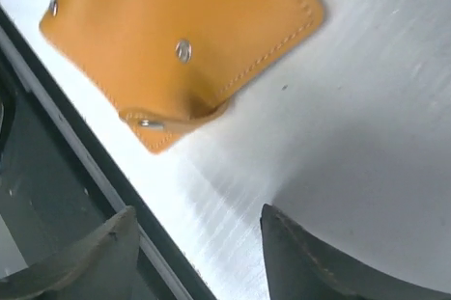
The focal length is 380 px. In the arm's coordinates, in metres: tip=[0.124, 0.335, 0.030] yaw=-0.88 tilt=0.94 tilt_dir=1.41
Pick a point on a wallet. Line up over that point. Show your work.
Wallet: pixel (171, 26)
Spot straight below the gripper: (238, 196)
Offset right in the picture ≈ -0.021 m
Offset up in the picture ≈ 0.070 m
Picture right, in the arm's axes = (cos(yaw), sin(yaw)) = (cos(-0.88), sin(-0.88)) = (0.637, -0.771)
Picture up, in the arm's axes = (-sin(yaw), cos(yaw)) = (0.771, 0.637)
Move = offset right × picture right + offset up × picture up = -0.021 × (0.637, -0.771) + 0.070 × (0.771, 0.637) = (0.041, 0.061) m
Goal = tip + move = (0.124, 0.335) + (0.041, 0.061) = (0.165, 0.396) m
Length of the move = √(0.041² + 0.061²) = 0.073 m
Lined up before moving (within 0.02 m)? 0.073 ≥ 0.02, so no
